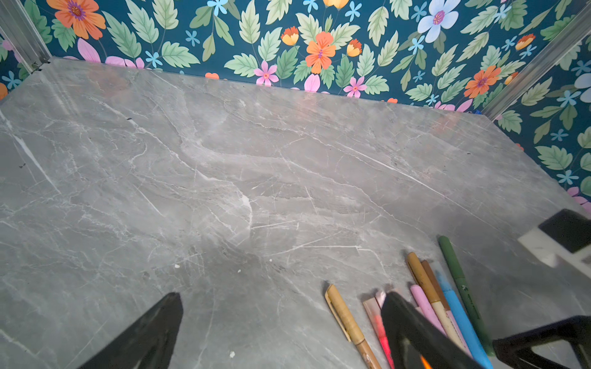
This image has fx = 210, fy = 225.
Q: If a person described the green pen at pixel x=446, y=246 as being to the left of the tan pen at pixel x=339, y=309 here, did they get it right?
1: yes 2: no
A: 2
Q: Suppose a detector swapped the horizontal pixel positions of the green pen at pixel x=446, y=246 and the tan pen at pixel x=339, y=309, with x growing rightward. Would the x-value it gives the green pen at pixel x=446, y=246 be too small or too large?
1: too large 2: too small
A: 2
